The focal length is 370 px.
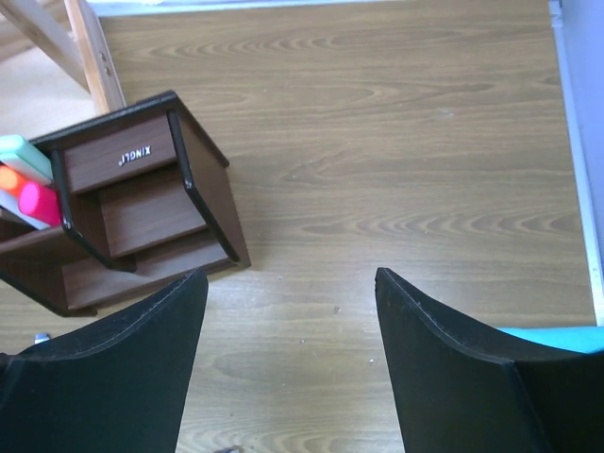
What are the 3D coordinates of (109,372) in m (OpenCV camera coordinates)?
(-0.040, 0.029, 0.075)

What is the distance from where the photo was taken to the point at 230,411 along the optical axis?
14.23 inches

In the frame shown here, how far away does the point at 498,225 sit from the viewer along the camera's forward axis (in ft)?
1.243

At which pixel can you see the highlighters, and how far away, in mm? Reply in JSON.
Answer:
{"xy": [38, 203], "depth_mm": 271}

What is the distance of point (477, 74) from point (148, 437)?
1.544 ft

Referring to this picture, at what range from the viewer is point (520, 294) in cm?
35.9

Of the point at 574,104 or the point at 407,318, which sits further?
the point at 574,104

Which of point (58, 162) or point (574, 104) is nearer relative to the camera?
point (58, 162)

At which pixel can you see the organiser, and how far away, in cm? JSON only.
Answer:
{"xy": [142, 156], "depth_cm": 29.5}

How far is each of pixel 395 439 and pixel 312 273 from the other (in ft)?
0.568

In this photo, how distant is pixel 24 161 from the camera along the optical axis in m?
0.275

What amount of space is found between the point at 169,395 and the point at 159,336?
0.068 ft

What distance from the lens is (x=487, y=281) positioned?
36.6 centimetres

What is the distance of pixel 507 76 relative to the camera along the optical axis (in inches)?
16.54

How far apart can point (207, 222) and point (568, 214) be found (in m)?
0.357

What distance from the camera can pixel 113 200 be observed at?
33.4cm

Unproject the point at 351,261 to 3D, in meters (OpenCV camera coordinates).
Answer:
(0.049, 0.035, 0.386)

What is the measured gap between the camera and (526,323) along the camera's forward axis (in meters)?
0.352

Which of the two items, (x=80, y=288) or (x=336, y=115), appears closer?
(x=80, y=288)
